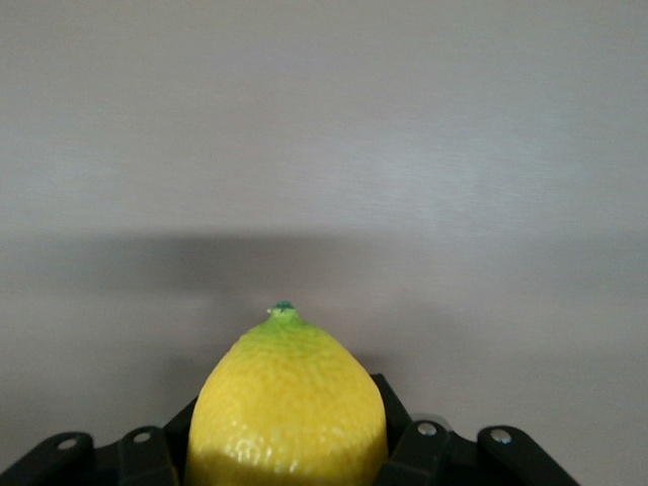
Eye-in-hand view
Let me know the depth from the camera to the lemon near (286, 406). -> ~9.7 cm
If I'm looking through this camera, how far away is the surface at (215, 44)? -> ~19.1 cm
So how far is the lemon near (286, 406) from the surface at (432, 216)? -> ~12.7 cm
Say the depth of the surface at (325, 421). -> ~9.7 cm
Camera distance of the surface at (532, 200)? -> ~19.2 cm
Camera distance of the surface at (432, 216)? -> ~19.4 cm
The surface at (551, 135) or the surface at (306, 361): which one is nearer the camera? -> the surface at (306, 361)
